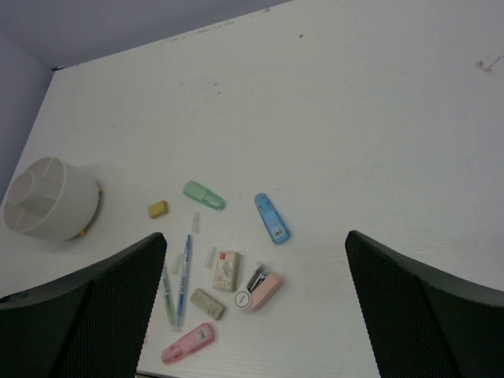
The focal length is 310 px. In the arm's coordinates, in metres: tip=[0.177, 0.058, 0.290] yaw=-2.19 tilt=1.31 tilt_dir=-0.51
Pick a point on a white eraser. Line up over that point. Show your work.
White eraser: at (227, 270)
Spot straight below the gripper: (342, 291)
Offset right in the picture ≈ -0.156 m
Offset up in the picture ≈ 0.033 m
Picture right, in the arm's axes = (cos(yaw), sin(yaw)) = (cos(-2.19), sin(-2.19)) = (-0.580, -0.814)
Picture up, in the arm's axes = (-sin(yaw), cos(yaw)) = (0.814, -0.580)
Move = offset right × picture right + offset up × picture up = -0.156 × (-0.580, -0.814) + 0.033 × (0.814, -0.580) = (0.117, 0.108) m
Target = tip + move = (0.177, 0.058) + (0.117, 0.108) = (0.294, 0.166) m
Distance to move = √(0.117² + 0.108²) = 0.159 m
Lined up before moving (within 0.02 m)? 0.159 ≥ 0.02, so no
